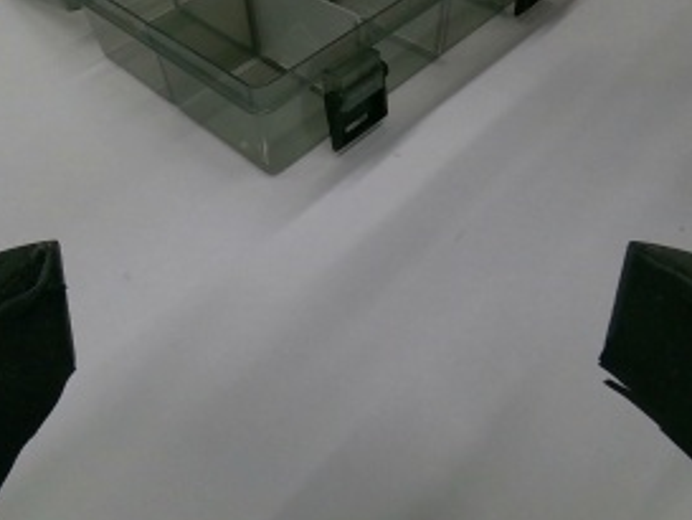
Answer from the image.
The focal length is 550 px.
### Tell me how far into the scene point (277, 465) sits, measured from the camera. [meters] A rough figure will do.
approximately 0.14 m

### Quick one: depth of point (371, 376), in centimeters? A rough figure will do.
approximately 16 cm

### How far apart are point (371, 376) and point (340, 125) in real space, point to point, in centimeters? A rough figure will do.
approximately 9 cm

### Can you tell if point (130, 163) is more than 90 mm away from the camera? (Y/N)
Y

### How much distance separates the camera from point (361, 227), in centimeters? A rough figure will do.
approximately 19 cm

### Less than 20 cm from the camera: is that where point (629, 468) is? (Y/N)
Y

